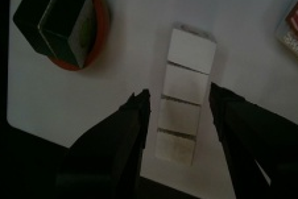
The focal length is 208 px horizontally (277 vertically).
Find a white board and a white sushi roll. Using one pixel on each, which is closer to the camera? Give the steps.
White board: pixel (251, 68), depth: about 20.3 cm
White sushi roll: pixel (186, 82), depth: about 18.1 cm
Compare the depths: 18.1 < 20.3
Closer: white sushi roll
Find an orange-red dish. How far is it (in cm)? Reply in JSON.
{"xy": [102, 20], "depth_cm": 18.4}
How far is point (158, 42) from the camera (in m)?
0.211
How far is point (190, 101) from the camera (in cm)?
18.4
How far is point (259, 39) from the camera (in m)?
0.196
